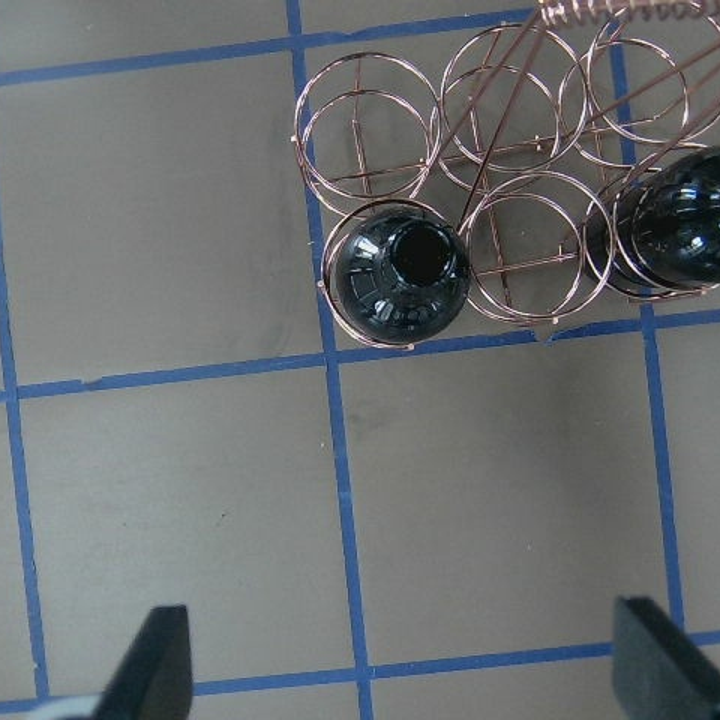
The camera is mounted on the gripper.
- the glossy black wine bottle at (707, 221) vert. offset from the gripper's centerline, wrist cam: 0.110 metres up.
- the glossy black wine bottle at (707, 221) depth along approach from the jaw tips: 0.196 metres.
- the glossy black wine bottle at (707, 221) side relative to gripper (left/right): Right.
